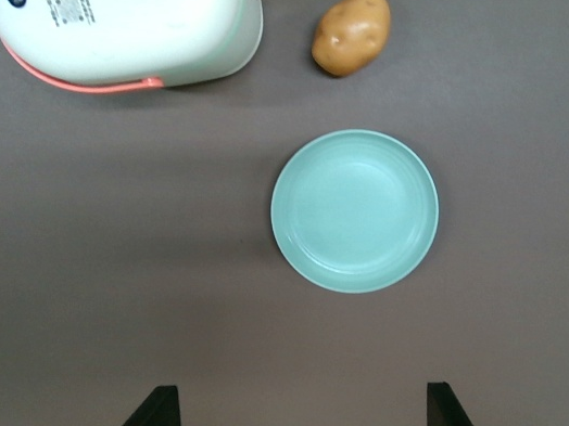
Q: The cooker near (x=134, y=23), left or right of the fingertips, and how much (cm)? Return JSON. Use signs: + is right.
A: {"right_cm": -13.5}
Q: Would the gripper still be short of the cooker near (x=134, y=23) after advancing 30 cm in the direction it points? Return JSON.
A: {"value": false}
